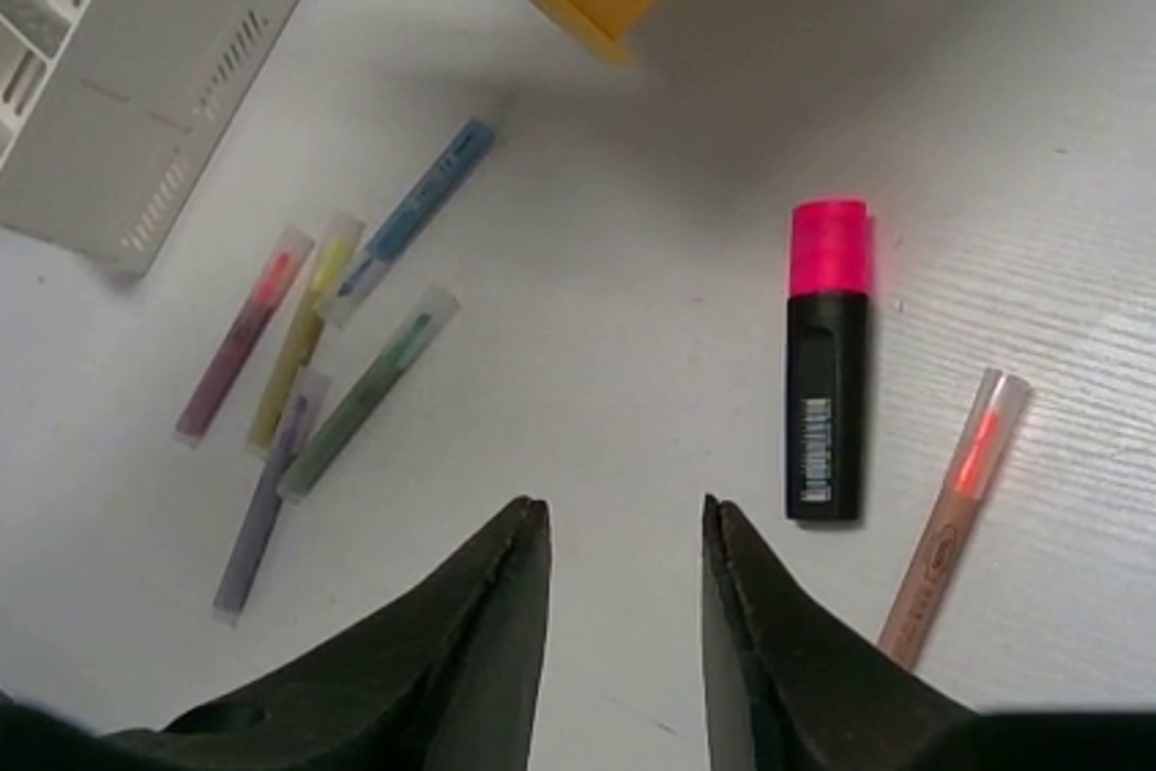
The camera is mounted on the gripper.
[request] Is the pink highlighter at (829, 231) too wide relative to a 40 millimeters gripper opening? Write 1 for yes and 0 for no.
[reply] 0
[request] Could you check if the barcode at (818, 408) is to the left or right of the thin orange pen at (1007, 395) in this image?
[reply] Left
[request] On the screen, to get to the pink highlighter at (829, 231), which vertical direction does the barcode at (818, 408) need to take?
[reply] Up
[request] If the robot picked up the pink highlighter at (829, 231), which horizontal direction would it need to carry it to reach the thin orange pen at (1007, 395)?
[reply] Right
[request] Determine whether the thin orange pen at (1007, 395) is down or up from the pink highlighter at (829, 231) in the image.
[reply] Down
